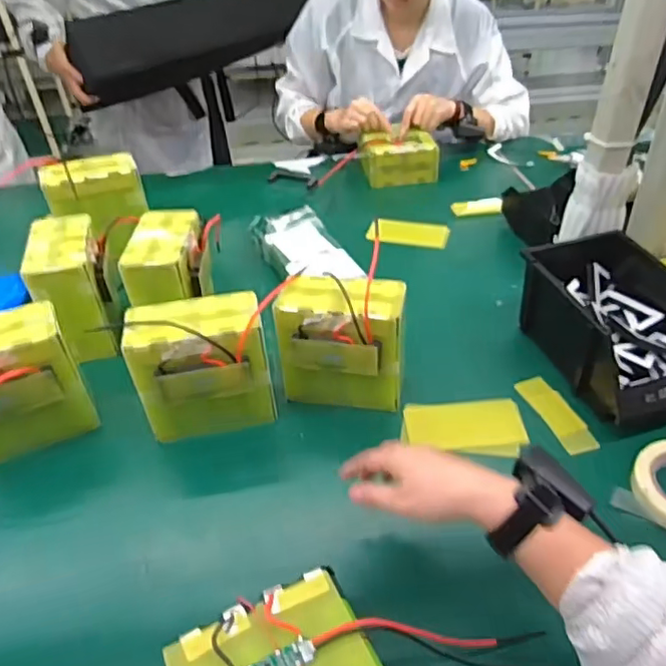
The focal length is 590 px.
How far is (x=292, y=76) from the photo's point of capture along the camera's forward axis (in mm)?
1413

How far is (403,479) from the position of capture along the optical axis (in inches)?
18.53

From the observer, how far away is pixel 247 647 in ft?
1.41

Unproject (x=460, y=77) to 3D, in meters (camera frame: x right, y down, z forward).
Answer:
(0.297, -0.583, 1.360)

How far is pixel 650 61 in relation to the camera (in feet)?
2.20

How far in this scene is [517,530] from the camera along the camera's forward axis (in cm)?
41.9

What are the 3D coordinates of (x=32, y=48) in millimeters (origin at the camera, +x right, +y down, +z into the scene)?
(-706, -670, 1499)

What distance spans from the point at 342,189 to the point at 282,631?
92.5cm

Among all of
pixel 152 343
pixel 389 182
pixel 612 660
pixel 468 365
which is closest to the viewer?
pixel 612 660

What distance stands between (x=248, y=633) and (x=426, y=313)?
54.0 centimetres

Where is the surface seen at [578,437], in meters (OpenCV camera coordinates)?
(0.293, 0.125, 0.672)

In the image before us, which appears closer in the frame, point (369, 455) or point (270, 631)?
point (270, 631)

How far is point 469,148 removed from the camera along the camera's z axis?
4.501 ft

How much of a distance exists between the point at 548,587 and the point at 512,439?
0.27 meters

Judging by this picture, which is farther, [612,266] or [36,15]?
[36,15]

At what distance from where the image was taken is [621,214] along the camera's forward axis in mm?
794

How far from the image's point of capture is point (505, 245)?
1.01 m

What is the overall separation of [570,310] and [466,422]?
18.2cm

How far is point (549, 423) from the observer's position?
69.3 cm

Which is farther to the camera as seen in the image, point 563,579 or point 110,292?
point 110,292

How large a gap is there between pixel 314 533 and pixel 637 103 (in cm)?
63.1

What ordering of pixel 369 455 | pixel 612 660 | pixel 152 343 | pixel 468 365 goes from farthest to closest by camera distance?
1. pixel 468 365
2. pixel 152 343
3. pixel 369 455
4. pixel 612 660

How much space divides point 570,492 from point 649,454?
0.764 feet
